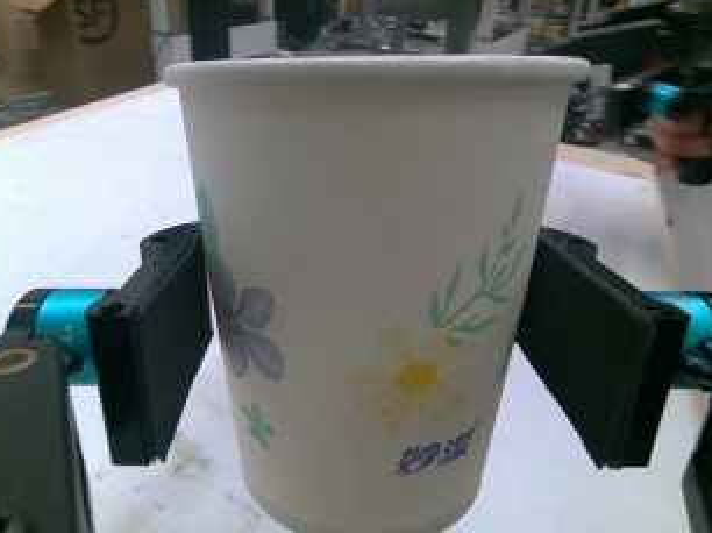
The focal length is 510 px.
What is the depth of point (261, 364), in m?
0.088
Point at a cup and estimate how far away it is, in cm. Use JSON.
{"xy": [373, 159], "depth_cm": 6.7}
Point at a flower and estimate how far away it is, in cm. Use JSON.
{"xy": [408, 389], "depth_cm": 8.2}
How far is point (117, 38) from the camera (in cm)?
232.8
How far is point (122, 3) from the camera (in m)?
2.280
